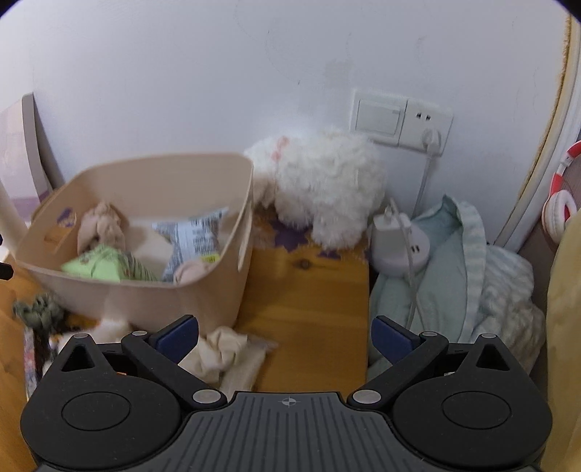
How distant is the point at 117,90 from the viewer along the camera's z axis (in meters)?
0.404

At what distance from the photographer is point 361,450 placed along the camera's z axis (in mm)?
40

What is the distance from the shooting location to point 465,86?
1.007ft

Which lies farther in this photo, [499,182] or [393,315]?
[499,182]

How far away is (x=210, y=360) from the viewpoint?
0.213 m

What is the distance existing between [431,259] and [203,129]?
460 millimetres

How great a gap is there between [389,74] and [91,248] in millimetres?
506

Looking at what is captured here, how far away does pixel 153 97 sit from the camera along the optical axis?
1.365ft

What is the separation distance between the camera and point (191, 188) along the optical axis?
35.8cm

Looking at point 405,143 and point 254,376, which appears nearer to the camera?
point 254,376

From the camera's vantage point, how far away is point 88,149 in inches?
20.42

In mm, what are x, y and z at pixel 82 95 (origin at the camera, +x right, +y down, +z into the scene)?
(-464, -361, 408)

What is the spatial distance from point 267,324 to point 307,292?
2.44 inches

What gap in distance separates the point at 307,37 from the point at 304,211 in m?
0.272

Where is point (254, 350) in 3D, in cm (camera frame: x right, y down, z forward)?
(-3.1, 9.4, 25.4)

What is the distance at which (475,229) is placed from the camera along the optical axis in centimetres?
35.0

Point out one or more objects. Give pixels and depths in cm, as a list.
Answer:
- charger [396,247]: 36.9 cm
- crumpled cream cloth [225,349]: 22.2 cm
- fluffy white plush [320,192]: 31.8 cm
- bin [203,301]: 21.6 cm

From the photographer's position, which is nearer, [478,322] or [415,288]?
[478,322]
